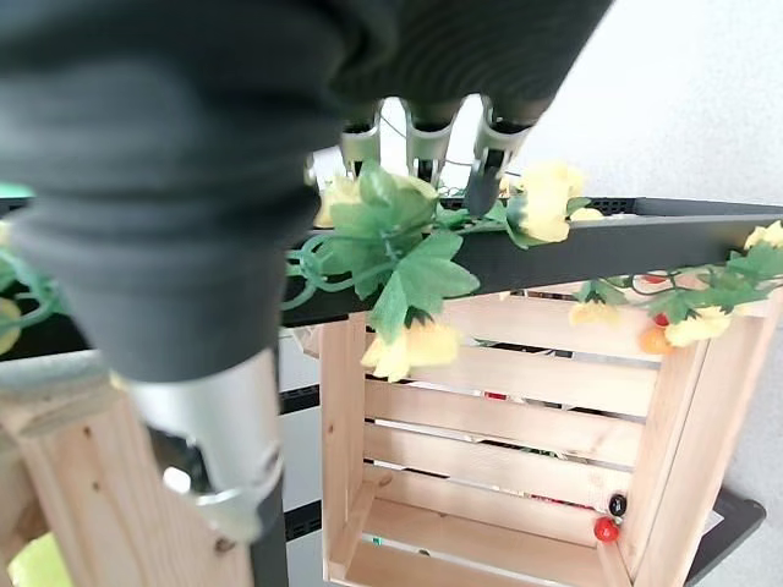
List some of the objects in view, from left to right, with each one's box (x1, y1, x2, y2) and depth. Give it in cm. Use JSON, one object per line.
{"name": "artificial flower garland", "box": [0, 163, 783, 380], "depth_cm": 16.4}
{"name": "wooden crate", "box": [0, 374, 253, 587], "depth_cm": 12.6}
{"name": "wooden crate", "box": [321, 295, 779, 587], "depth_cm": 53.8}
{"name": "red ball", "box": [595, 517, 619, 543], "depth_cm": 54.1}
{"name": "small black ball", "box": [608, 494, 628, 517], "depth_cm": 53.7}
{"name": "orange ball", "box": [639, 327, 674, 355], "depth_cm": 49.5}

